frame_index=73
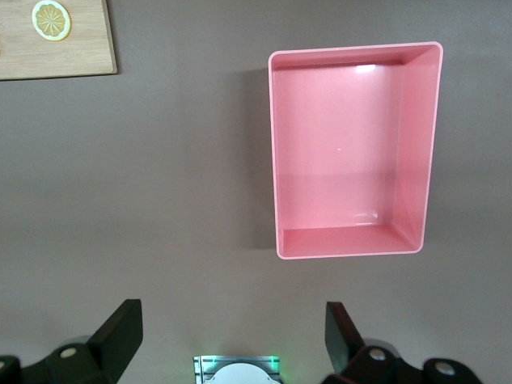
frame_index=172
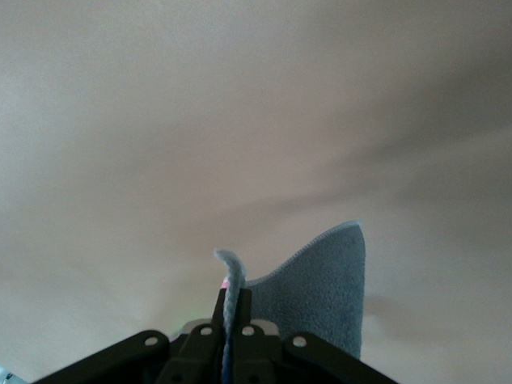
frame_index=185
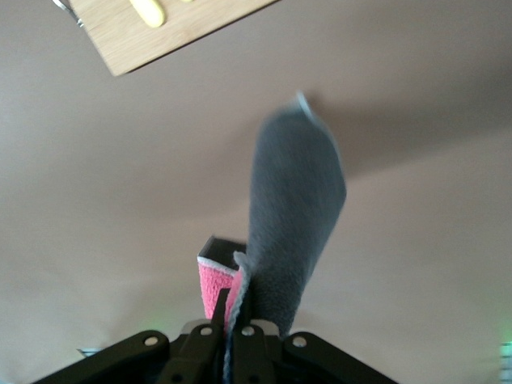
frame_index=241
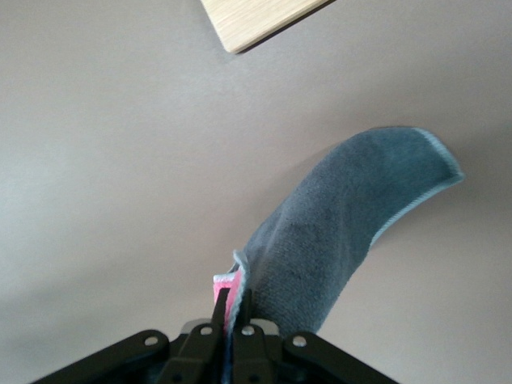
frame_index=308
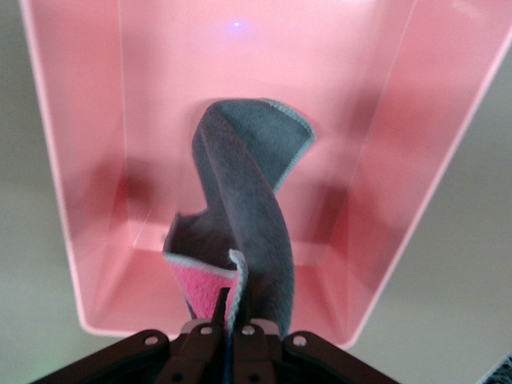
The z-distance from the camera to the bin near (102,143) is 9.5 inches.
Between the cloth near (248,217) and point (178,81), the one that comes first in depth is the cloth near (248,217).
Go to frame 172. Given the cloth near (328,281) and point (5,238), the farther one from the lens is point (5,238).
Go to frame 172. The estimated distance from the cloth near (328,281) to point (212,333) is 3.1 inches.
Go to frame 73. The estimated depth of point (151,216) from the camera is 24.0 inches.
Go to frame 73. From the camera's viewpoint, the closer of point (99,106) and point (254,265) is point (99,106).
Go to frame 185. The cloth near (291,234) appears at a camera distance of 6.8 inches.
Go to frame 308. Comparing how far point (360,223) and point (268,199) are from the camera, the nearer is point (268,199).
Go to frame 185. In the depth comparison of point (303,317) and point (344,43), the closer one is point (344,43).
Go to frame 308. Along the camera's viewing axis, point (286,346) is 4.2 inches out.
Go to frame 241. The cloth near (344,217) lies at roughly 8.5 inches from the camera.
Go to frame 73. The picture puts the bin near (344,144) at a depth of 22.1 inches.
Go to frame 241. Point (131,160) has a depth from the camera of 13.0 inches.
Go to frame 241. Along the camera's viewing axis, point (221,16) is 10.0 inches out.
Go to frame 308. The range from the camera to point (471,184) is 12.7 inches.
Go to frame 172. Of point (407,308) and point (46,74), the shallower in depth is point (46,74).
